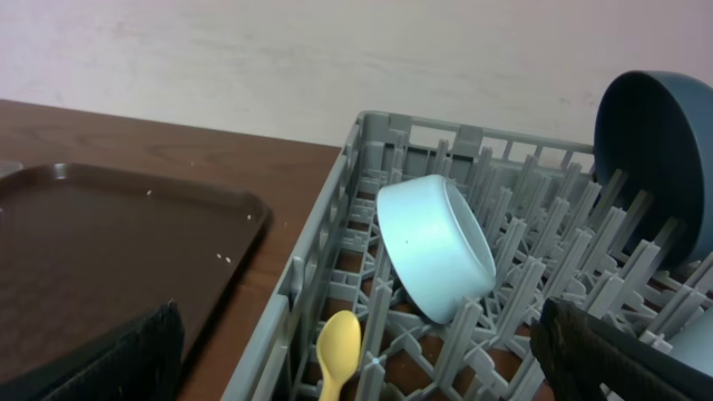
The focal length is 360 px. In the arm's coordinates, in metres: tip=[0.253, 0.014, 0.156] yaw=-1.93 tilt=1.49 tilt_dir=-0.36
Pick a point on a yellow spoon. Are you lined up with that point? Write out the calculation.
Yellow spoon: at (338, 355)
Where the gripper would land, going straight down: below the picture
Gap right in the picture ≈ 0.001 m
Gap up in the picture ≈ 0.096 m
Picture right, in the arm's axes = (cos(yaw), sin(yaw)) = (cos(-1.93), sin(-1.93)) = (-0.352, -0.936)
Picture up, in the arm's axes = (-sin(yaw), cos(yaw)) = (0.936, -0.352)
Move = gap right × picture right + gap up × picture up = 0.001 × (-0.352, -0.936) + 0.096 × (0.936, -0.352) = (0.090, -0.035) m
Target = tip + move = (0.253, 0.014) + (0.090, -0.035) = (0.343, -0.021) m
Distance to move = √(0.090² + (-0.035)²) = 0.097 m
Lined up (within 0.02 m)? 0.097 ≥ 0.02, so no
